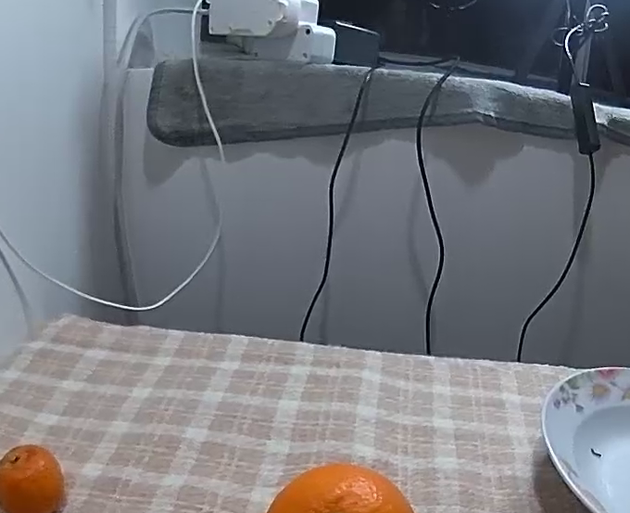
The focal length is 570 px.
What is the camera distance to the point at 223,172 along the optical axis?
0.561m

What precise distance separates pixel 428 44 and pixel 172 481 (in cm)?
121.6

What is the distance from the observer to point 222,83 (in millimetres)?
525

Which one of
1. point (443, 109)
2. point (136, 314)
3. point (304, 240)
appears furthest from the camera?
point (136, 314)

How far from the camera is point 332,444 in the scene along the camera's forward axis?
0.308m

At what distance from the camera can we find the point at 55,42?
16.74 inches

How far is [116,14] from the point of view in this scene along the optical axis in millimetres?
513

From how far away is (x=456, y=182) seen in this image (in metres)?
0.544

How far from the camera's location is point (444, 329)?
600 millimetres

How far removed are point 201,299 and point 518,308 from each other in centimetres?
34.1

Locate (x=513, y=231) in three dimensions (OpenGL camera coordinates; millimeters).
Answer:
(199, 31, -555)

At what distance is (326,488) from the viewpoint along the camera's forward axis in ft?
0.617

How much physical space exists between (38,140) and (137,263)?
0.213 meters

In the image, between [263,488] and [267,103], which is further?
[267,103]

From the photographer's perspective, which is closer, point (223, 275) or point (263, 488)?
point (263, 488)

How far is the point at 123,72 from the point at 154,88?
0.041 metres

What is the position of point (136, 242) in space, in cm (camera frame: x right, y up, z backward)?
(-19.0, 2.0, -59.5)

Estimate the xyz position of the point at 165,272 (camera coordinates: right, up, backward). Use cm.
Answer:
(-16.1, -1.4, -60.5)

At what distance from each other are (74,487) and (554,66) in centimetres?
57.4

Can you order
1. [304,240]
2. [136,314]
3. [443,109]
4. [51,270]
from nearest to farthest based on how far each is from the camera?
1. [51,270]
2. [443,109]
3. [304,240]
4. [136,314]

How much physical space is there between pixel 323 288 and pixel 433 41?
0.898 m

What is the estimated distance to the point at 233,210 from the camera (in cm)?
57.6
